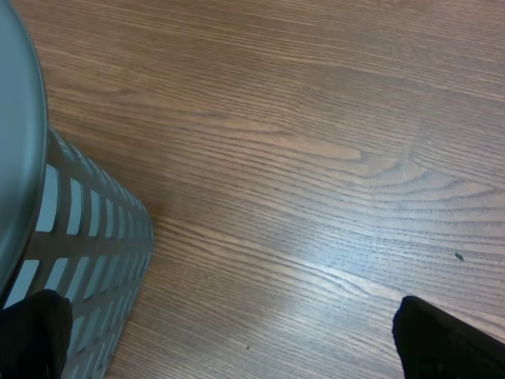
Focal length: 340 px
Query: How much do the fingers need to go left or right to get in line with the grey basket at x=12, y=210?
Result: left by 2.0 inches
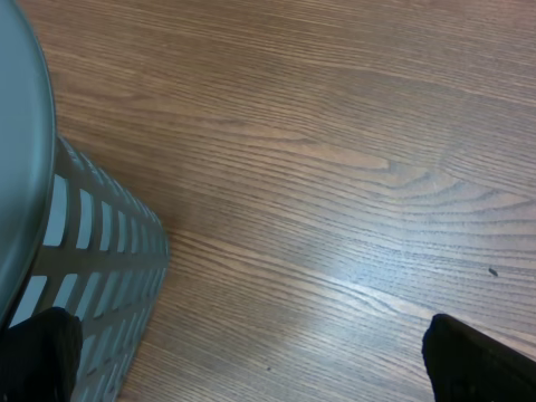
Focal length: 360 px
Query: How much do the fingers need to go left or right to get in line with the grey basket at x=10, y=211?
Result: left by 2.0 inches
